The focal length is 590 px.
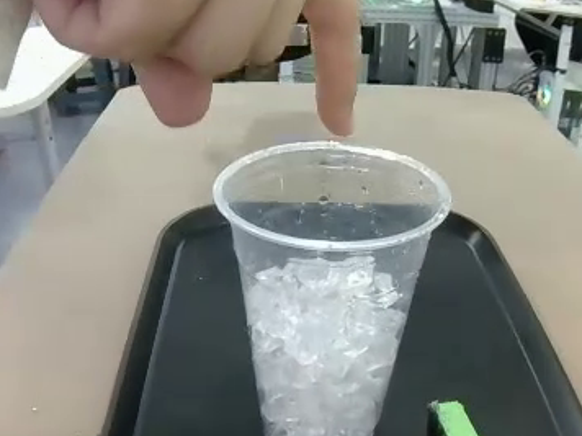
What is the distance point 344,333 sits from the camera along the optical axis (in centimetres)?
22.4

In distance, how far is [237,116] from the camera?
71.2cm

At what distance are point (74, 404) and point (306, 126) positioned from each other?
0.451 m

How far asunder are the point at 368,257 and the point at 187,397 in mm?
176

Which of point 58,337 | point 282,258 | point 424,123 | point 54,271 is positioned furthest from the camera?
point 424,123

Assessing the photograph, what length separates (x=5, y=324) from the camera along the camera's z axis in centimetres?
37.5

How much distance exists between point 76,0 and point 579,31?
2813 mm

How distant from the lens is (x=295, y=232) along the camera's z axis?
264 mm

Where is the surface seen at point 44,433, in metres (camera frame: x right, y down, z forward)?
(-0.140, 0.121, 0.298)

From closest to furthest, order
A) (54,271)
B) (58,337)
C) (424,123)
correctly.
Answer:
(58,337) < (54,271) < (424,123)

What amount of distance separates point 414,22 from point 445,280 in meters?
2.049

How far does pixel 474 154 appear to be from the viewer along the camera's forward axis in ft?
2.085

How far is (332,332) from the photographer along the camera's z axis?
0.223 metres

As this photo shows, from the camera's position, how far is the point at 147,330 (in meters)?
0.369

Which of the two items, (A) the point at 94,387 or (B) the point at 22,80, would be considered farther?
(B) the point at 22,80

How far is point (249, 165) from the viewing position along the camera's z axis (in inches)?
9.73

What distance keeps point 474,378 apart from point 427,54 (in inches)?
86.27

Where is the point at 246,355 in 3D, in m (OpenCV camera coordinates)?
(-0.028, 0.086, 0.360)

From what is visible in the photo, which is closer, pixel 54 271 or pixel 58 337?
pixel 58 337

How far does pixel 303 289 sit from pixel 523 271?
29.6cm

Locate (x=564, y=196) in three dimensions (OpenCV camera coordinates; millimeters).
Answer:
(282, -26, 563)

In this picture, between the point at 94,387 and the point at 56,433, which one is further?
the point at 94,387

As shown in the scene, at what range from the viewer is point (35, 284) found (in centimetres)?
41.5
